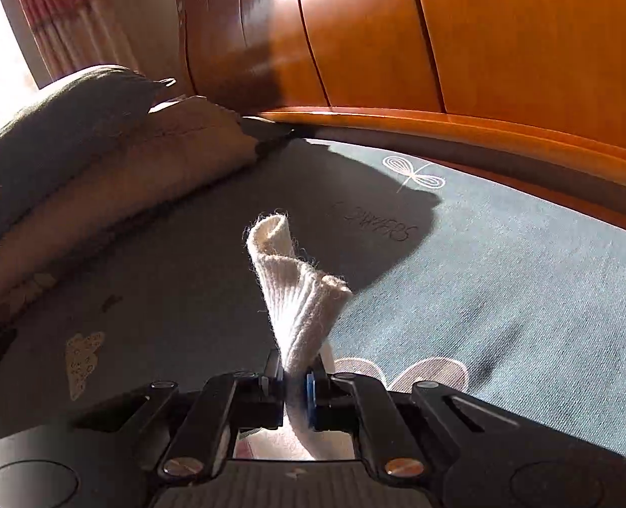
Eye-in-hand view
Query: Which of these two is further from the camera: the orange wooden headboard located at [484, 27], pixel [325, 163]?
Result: Of the pair the orange wooden headboard located at [484, 27] and pixel [325, 163], the one farther out is pixel [325, 163].
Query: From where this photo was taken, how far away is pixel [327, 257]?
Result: The distance from the camera to pixel [327, 257] is 377 millimetres.
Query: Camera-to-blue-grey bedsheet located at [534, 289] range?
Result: The depth of the blue-grey bedsheet located at [534, 289] is 252 millimetres.
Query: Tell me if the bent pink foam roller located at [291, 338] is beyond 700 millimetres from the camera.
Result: I don't see the bent pink foam roller anywhere in the frame.
